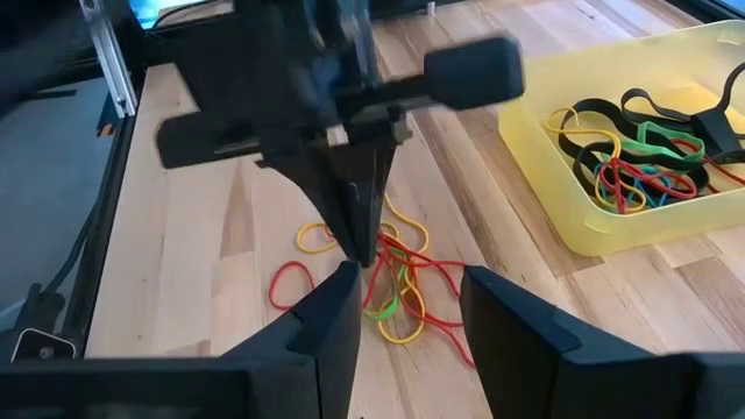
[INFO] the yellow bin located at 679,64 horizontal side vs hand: Right
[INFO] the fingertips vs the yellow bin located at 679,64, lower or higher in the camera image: Lower
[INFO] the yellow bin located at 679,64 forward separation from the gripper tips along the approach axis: 321 mm
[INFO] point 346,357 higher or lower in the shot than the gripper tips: Lower
